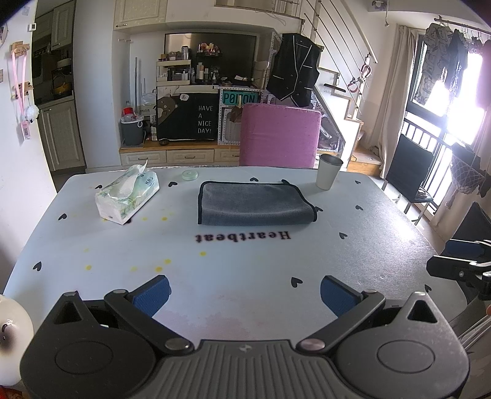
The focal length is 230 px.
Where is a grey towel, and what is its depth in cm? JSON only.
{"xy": [253, 204], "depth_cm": 60.1}
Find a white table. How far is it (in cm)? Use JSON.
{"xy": [245, 255], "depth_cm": 48.1}
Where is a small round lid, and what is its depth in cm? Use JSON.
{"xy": [189, 175], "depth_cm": 68.8}
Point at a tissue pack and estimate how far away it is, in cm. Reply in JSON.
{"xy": [127, 196], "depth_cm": 49.6}
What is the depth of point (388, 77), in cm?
215.4
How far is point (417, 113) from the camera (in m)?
2.01
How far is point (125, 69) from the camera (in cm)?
172.0
